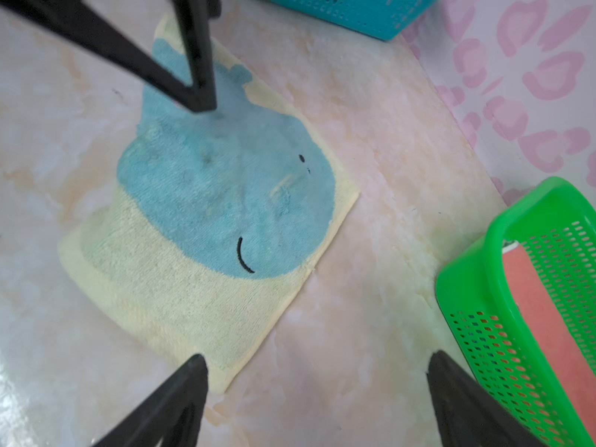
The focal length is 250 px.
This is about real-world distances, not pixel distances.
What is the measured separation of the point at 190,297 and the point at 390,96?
1.220ft

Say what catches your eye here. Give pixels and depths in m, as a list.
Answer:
- green basket [465,286]: 0.235 m

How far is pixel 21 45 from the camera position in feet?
0.696

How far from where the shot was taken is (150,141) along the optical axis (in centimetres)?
16.8

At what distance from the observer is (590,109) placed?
0.317 metres

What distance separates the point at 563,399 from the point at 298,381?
7.80 inches

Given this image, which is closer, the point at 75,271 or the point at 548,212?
the point at 75,271

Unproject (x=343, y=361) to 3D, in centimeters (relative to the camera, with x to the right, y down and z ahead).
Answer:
(4.1, 11.5, 22.1)

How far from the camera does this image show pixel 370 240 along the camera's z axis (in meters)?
0.274

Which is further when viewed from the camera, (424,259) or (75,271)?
(424,259)

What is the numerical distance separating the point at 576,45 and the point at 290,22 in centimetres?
38.9

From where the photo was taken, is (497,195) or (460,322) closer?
(460,322)

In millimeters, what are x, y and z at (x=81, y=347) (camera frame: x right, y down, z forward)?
(-135, 72, 168)

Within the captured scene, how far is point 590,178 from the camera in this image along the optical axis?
13.30 inches

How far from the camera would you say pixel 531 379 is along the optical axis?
19.3 cm

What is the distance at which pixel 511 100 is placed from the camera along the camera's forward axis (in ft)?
1.258

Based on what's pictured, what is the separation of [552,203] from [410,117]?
8.55 inches

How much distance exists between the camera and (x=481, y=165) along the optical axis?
411 mm
